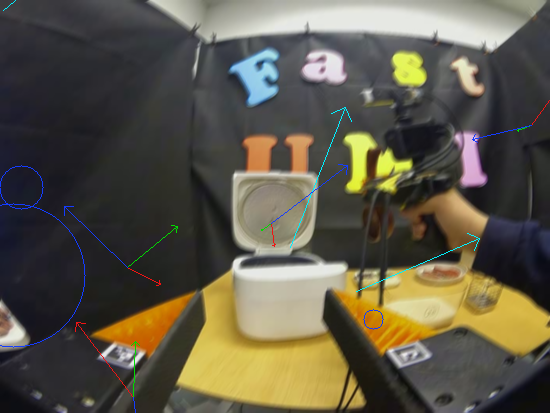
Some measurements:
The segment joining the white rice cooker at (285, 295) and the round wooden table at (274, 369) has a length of 0.15 meters.
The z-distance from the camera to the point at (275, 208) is 0.66 meters.
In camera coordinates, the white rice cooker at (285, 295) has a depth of 0.40 meters.
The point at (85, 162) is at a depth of 0.64 meters.
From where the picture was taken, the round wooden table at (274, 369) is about 0.33 meters away.
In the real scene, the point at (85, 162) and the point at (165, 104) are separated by 0.50 meters, point to point.
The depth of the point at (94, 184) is 0.69 meters.
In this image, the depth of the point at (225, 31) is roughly 1.60 meters.
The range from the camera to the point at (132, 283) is 0.82 meters.
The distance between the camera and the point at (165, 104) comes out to 0.95 meters.
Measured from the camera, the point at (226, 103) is 1.13 meters away.
